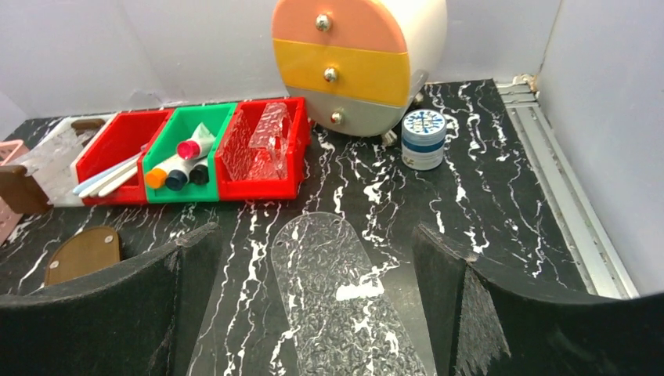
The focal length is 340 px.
Tell me whether the jaws would still fall short of the small blue-lidded jar once pushed 0.56 m along their axis.

no

Looking down from my wrist, is the small blue-lidded jar off to my left?

no

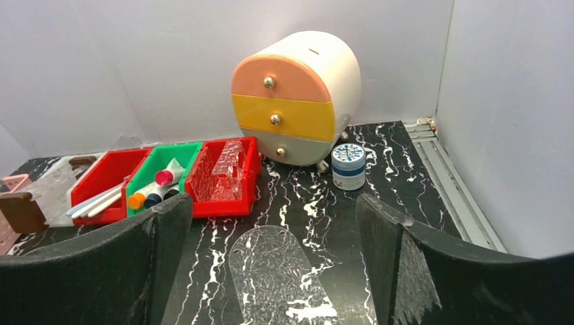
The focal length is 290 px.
Tell me whether the jaws would still fall short of the blue-lidded jar once pushed 0.2 m along their axis.

yes

Looking down from my wrist, is the blue-lidded jar off to my left?

no

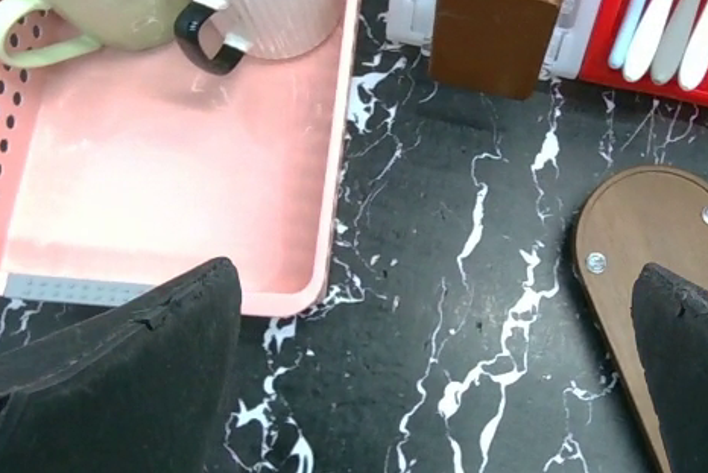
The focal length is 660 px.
Tell me whether the jaws would still fall short of the brown block at (499, 2) once pushed 0.1 m along their axis.

yes

Looking down from my wrist, is the pink basket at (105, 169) off to my left?

yes

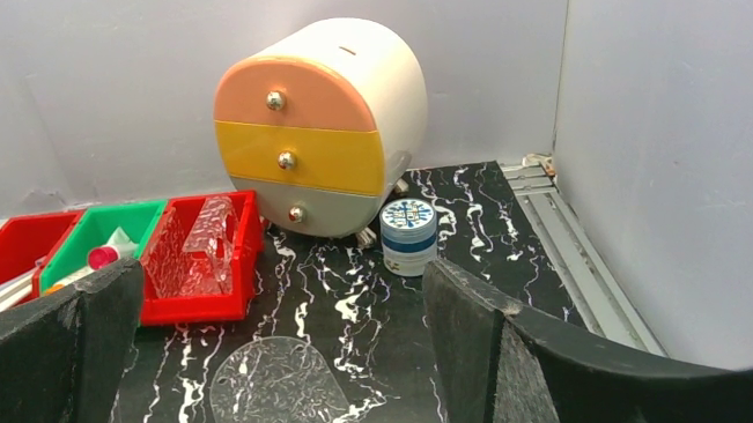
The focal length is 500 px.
Tell me whether the jaws would still fall short of the small blue-lidded jar once pushed 0.1 m along their axis.

yes

Looking down from my wrist, is the small blue-lidded jar off to my left?

no

